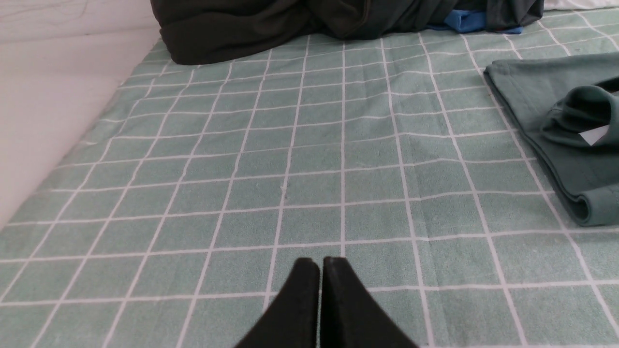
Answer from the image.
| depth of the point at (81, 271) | 0.31 m |
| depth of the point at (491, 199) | 0.31 m |
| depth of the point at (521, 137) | 0.36 m |
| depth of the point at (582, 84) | 0.41 m |
